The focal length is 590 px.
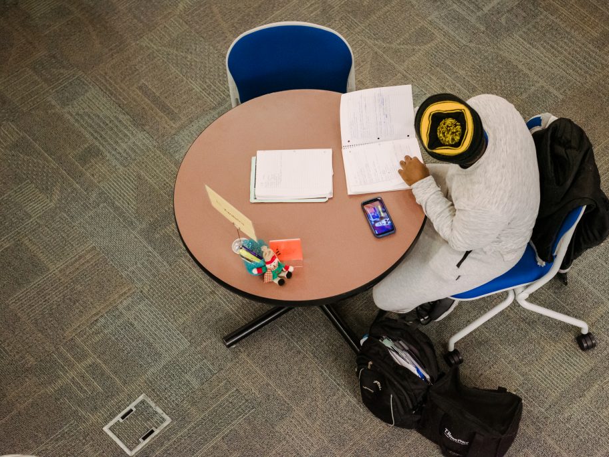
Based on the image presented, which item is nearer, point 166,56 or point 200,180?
point 200,180

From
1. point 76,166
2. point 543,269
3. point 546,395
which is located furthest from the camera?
point 76,166

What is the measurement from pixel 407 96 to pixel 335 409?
4.21 ft

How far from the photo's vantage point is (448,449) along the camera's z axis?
86.5 inches

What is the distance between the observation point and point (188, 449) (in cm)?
237

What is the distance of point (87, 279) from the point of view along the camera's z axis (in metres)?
2.65

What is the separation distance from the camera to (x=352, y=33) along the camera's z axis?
10.4 feet

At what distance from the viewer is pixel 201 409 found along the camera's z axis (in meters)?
2.42

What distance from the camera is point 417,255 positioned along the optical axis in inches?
79.4

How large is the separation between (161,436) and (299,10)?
2279 mm

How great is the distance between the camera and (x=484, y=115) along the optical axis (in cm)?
170

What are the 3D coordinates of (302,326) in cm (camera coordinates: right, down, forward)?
(-1, 43, 254)

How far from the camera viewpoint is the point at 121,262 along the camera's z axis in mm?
2673

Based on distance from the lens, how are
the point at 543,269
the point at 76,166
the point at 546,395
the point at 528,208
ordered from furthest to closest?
the point at 76,166 → the point at 546,395 → the point at 543,269 → the point at 528,208

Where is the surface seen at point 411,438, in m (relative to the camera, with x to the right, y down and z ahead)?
(0.43, 0.84, 2.33)

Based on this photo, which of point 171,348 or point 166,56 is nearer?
point 171,348

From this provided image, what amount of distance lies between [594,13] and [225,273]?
105 inches

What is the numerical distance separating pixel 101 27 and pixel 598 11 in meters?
2.74

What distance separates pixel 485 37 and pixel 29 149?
95.8 inches

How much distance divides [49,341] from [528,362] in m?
2.04

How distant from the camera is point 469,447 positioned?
7.01 feet

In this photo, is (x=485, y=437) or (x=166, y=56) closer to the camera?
(x=485, y=437)

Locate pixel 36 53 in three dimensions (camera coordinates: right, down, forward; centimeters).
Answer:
(-143, -93, 317)
